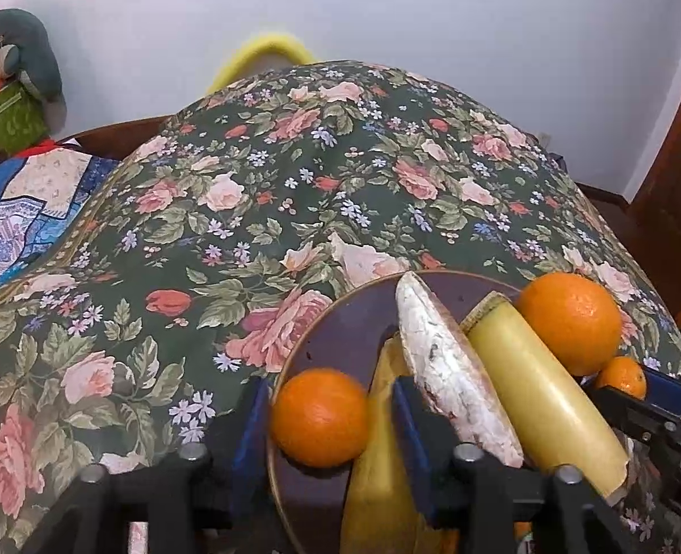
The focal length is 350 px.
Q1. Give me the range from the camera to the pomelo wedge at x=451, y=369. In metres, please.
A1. Around 0.114 metres.

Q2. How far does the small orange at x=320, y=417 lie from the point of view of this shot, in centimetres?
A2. Roughly 11.6 centimetres.

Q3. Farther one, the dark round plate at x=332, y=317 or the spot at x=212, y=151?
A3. The spot at x=212, y=151, it's more distant.

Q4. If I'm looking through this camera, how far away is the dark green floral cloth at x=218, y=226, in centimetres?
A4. Estimated at 27.6 centimetres.

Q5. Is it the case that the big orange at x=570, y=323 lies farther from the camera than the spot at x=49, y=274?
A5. no

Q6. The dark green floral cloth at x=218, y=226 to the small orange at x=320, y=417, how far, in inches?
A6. Approximately 8.1 inches.

